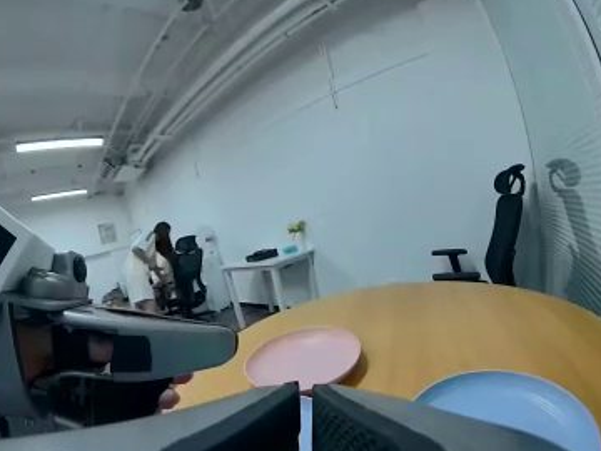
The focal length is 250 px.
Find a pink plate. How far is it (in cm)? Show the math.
Pixel: (304, 356)
Edge pixels: (247, 379), (360, 342)
Span in the image = √((360 − 247)² + (379 − 342)²) = 119 px
Actual span ≈ 26.0 cm
Distance from the camera = focal length × actual span ÷ span in the image = 250 × 26.0 ÷ 119 = 54.6 cm
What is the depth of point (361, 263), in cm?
238.7
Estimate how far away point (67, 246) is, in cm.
487.3
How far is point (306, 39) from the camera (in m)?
2.182
